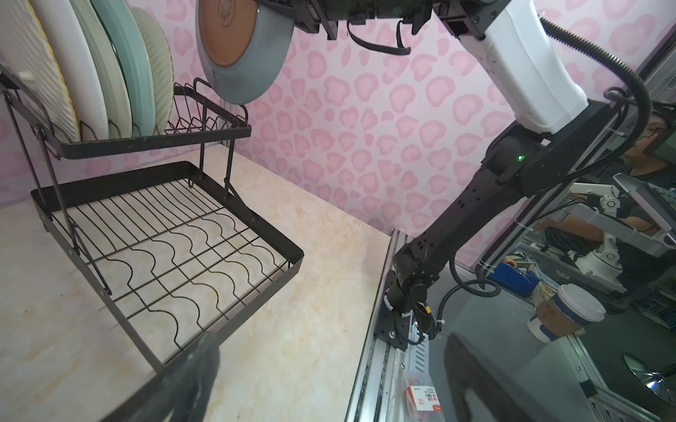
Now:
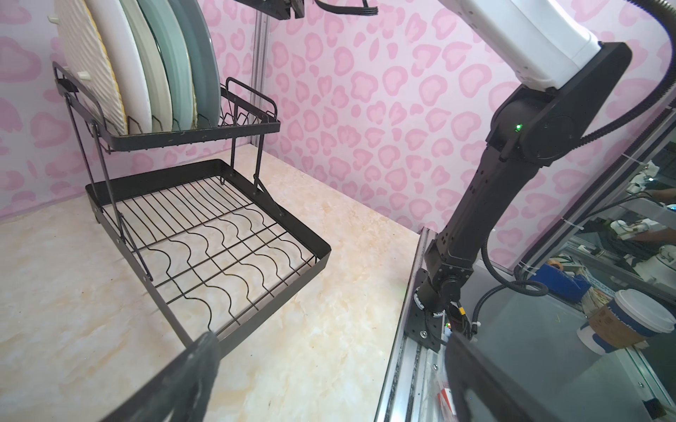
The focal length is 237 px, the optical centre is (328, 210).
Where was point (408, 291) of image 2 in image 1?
[378, 292]
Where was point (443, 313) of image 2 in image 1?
[410, 313]
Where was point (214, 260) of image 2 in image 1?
[182, 268]
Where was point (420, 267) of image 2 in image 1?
[391, 268]
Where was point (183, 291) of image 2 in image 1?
[146, 304]
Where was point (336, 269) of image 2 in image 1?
[309, 274]
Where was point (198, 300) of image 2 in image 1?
[163, 312]
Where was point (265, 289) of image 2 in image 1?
[236, 297]
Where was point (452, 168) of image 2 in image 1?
[421, 173]
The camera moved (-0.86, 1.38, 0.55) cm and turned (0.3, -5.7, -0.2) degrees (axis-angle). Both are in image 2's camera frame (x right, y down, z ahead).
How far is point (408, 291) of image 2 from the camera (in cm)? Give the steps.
Match in image 1: (378, 292)
Lens distortion: small
With the camera's turn undone = (378, 292) rotated by (-0.3, 5.7, 0.2) degrees = (403, 296)
Shift in x = 403 - 408 = -5 px, too small to triangulate
Depth by eye ~ 55.3 cm
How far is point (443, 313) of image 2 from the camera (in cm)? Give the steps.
Match in image 1: (410, 313)
Lens distortion: small, but non-square pixels can throw off triangulation
Depth by eye ~ 51.5 cm
